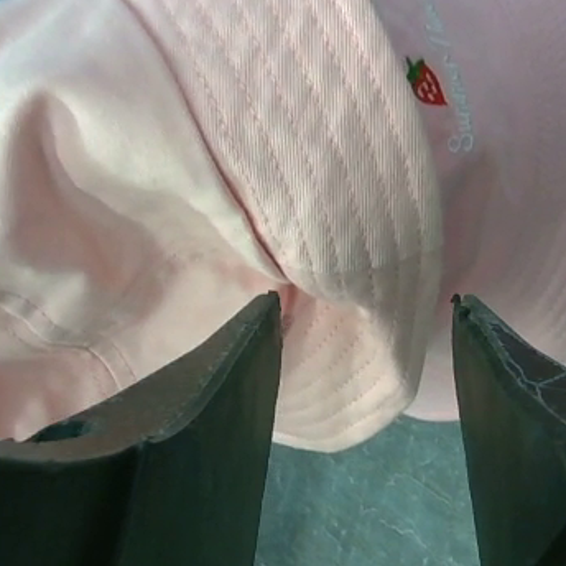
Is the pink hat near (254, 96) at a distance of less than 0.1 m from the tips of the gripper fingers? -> Yes
